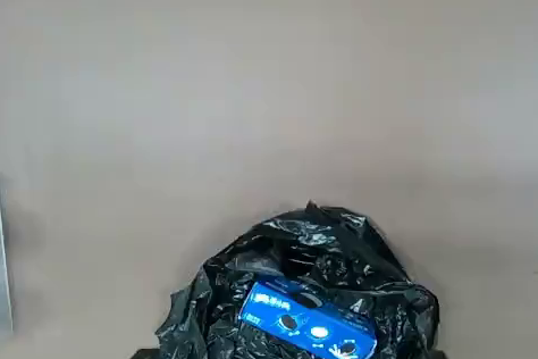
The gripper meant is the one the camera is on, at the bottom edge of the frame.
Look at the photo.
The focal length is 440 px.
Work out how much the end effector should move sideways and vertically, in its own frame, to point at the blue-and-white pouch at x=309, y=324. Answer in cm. You'd move 0.9cm left and 14.0cm down.
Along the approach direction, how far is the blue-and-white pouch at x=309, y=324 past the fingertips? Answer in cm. The blue-and-white pouch at x=309, y=324: 39.2cm.
